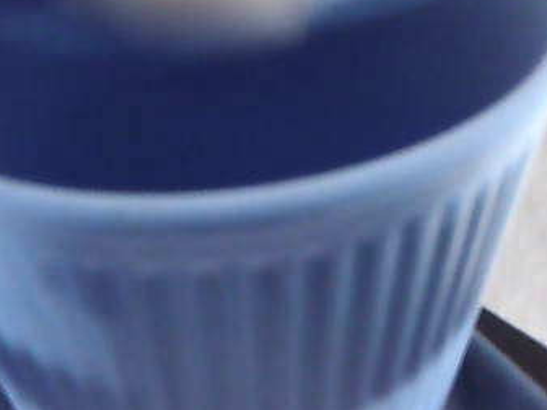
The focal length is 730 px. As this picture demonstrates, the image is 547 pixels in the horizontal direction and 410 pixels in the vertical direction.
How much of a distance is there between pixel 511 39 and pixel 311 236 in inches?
2.22

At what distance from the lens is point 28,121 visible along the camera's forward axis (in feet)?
0.401

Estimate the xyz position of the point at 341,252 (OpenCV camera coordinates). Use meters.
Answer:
(0.006, 0.004, 0.068)

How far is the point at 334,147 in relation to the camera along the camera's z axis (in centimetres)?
14.0

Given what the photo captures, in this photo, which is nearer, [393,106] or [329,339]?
[329,339]

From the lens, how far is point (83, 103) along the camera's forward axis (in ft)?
0.431

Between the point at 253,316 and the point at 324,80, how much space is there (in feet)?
0.247

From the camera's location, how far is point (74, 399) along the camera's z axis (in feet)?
0.277

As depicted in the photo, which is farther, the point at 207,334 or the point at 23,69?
the point at 23,69

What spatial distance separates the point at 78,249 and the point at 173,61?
0.081 meters

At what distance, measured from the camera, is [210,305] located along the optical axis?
0.069 meters

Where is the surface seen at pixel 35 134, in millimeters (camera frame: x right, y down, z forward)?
(-41, -12, 123)

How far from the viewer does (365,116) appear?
134 mm

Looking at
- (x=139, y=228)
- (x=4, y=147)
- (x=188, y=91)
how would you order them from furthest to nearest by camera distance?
(x=188, y=91), (x=4, y=147), (x=139, y=228)

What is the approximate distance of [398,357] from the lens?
0.084 metres

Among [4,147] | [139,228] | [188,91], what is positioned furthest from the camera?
[188,91]

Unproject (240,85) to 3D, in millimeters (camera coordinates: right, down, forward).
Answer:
(-7, -23, 142)

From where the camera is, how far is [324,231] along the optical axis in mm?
66

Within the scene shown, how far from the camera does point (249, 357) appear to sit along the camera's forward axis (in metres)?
0.076

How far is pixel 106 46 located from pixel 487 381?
0.085 m

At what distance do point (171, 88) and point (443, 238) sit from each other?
80mm
